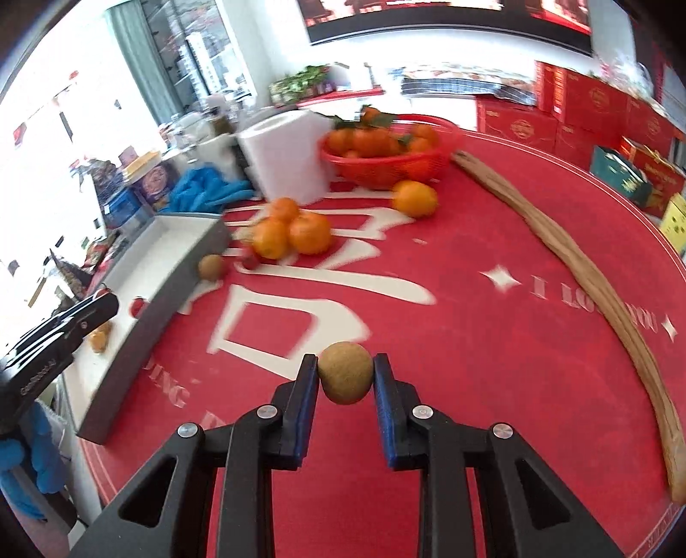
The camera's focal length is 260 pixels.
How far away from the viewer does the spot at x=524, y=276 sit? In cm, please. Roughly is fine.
17 cm

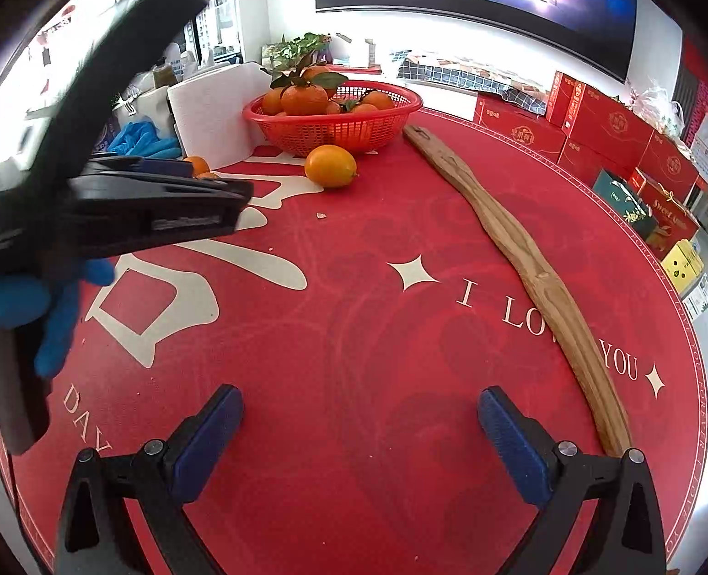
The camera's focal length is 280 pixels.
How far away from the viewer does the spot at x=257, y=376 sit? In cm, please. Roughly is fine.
12 cm

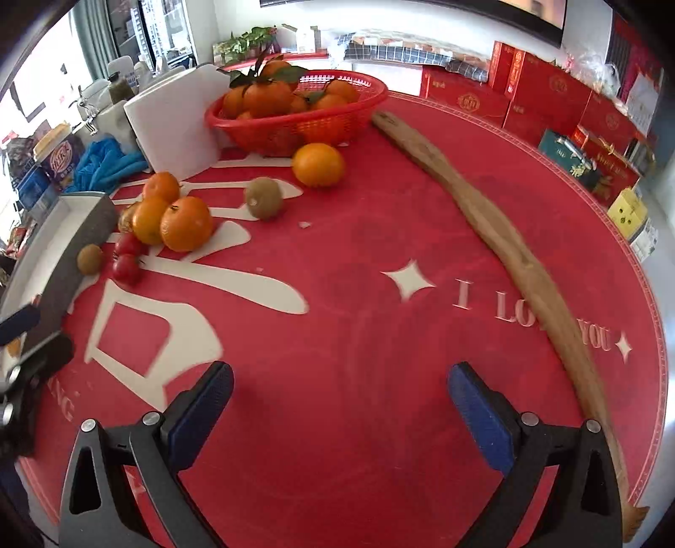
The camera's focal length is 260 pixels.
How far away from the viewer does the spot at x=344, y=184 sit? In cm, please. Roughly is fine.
18 cm

